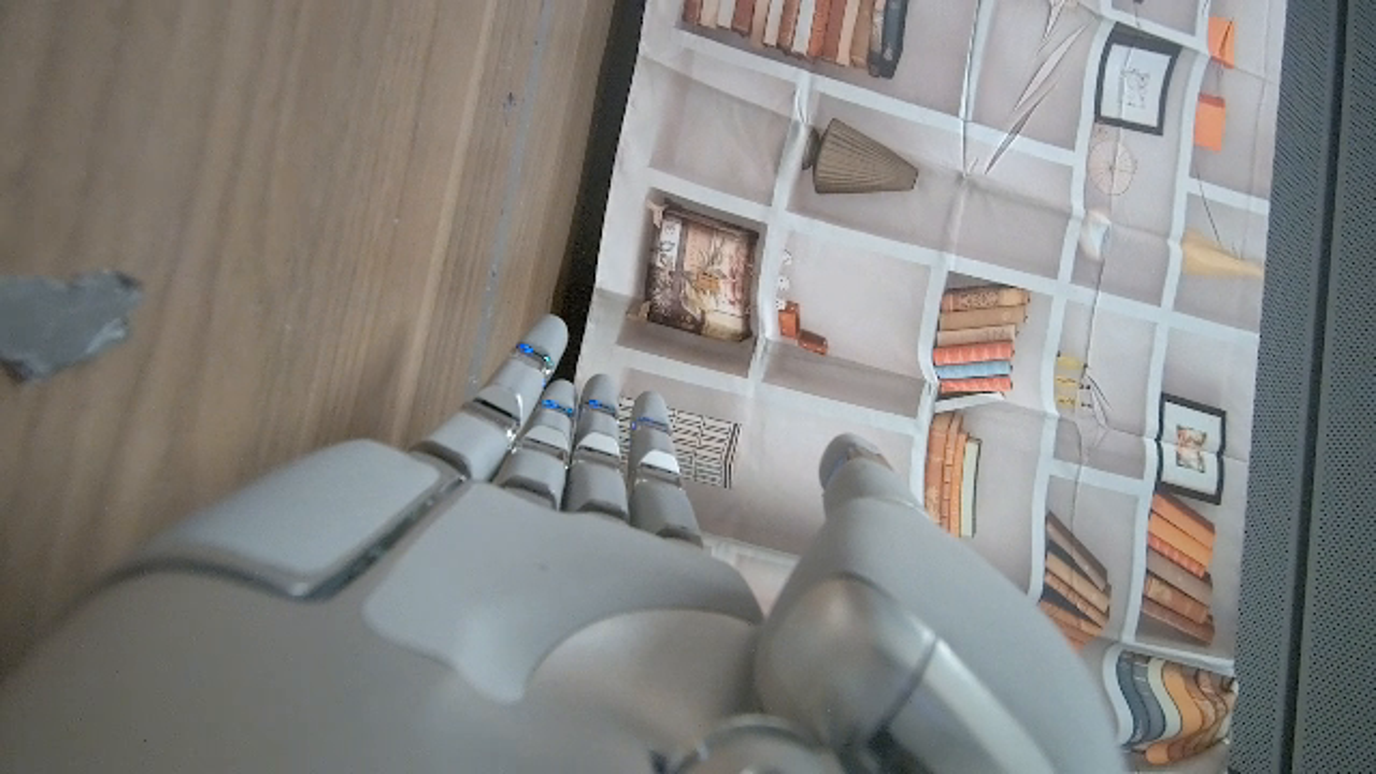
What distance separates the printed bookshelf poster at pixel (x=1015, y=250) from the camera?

Depth: 23 inches.

